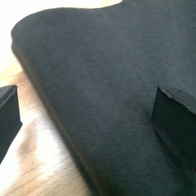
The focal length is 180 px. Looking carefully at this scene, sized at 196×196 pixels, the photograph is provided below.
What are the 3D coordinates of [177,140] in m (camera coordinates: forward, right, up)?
(0.091, 0.038, -0.021)

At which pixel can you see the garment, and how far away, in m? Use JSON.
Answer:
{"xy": [147, 61], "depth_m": 0.143}

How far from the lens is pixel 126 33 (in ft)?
0.490

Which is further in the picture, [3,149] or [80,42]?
[80,42]

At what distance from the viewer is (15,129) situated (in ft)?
0.300

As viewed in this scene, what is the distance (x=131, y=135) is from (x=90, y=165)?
2.9 centimetres

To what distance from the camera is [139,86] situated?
128mm

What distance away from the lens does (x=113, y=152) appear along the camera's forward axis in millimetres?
98

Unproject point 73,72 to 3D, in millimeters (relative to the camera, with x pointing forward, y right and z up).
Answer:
(107, -15, 16)

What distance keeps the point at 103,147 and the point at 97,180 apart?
0.018 m

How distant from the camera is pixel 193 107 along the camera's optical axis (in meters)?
0.083

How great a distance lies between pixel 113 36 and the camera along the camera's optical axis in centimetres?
14.2

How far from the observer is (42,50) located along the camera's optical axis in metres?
0.102

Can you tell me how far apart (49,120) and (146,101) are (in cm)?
6.9

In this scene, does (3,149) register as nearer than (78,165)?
Yes

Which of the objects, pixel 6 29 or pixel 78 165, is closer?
pixel 78 165

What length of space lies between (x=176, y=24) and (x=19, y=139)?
0.169 meters

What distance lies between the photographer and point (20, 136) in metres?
0.120
